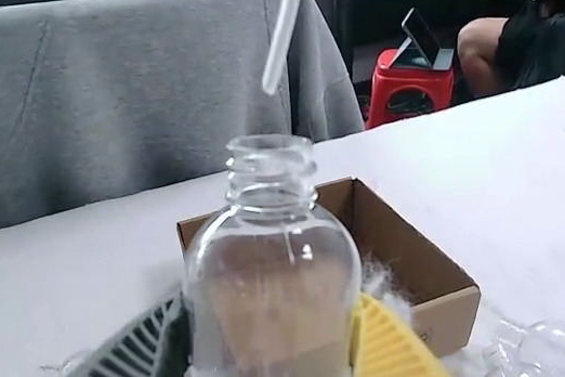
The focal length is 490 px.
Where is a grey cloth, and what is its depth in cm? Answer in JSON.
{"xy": [40, 111], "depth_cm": 47.1}
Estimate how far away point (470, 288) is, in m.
0.28
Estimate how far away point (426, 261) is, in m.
0.31
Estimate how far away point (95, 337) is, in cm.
35.0
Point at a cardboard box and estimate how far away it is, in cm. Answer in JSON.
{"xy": [410, 255], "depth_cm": 31.9}
